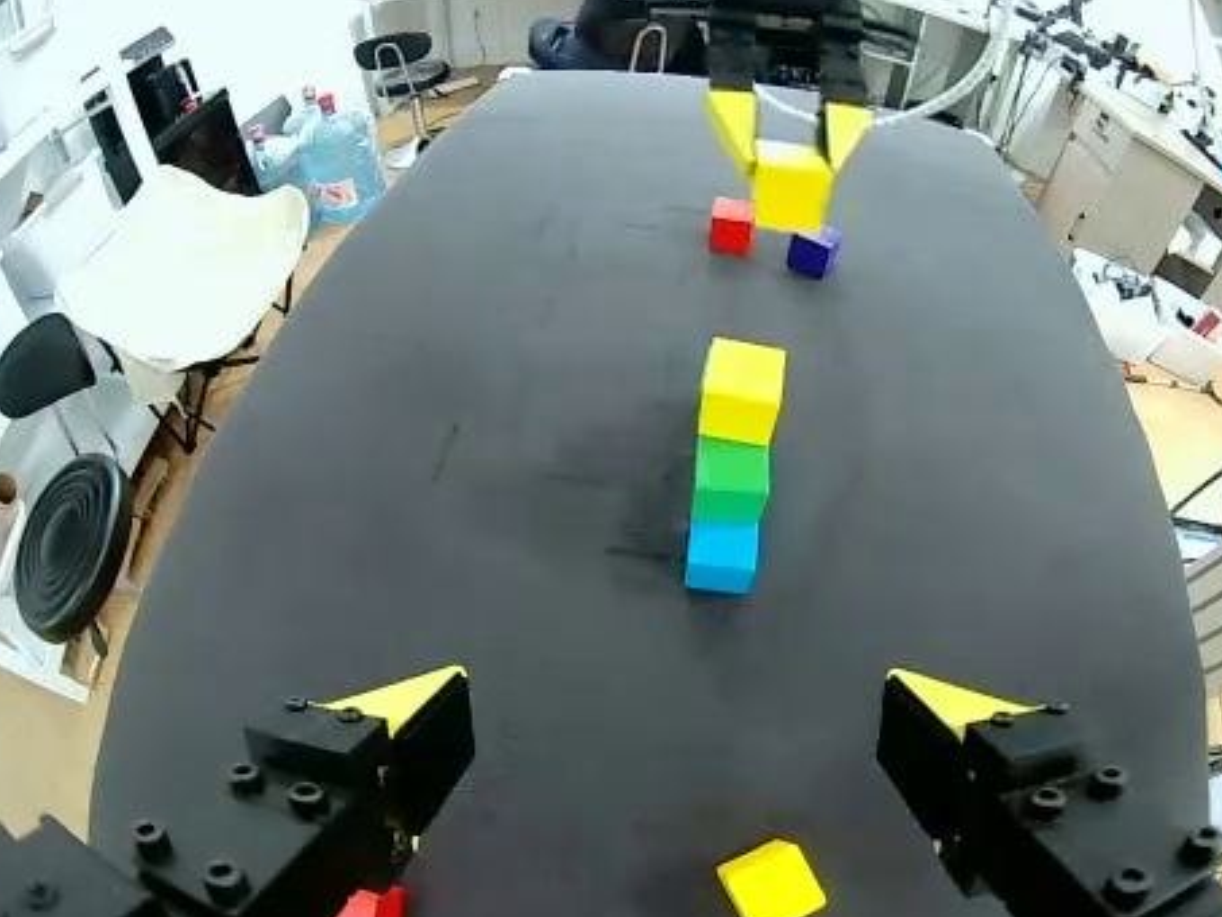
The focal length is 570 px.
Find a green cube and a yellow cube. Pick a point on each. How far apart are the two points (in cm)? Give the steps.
Green cube: pixel (735, 484), depth ≈ 23.2 cm
Yellow cube: pixel (770, 883), depth ≈ 17.3 cm
Difference in the image plane ≈ 15.2 cm
Depth difference = 23.2 - 17.3 = 5.9 cm
Distance = sqrt(difference in the image plane^2 + depth difference^2) = sqrt(15.2^2 + 5.9^2) = 16.3 cm
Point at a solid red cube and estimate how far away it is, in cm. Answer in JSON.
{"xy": [735, 217], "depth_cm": 38.5}
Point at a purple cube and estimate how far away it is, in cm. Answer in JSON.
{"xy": [813, 254], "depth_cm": 38.4}
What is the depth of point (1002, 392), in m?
0.352
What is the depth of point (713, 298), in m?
0.379
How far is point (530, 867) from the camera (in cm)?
19.4
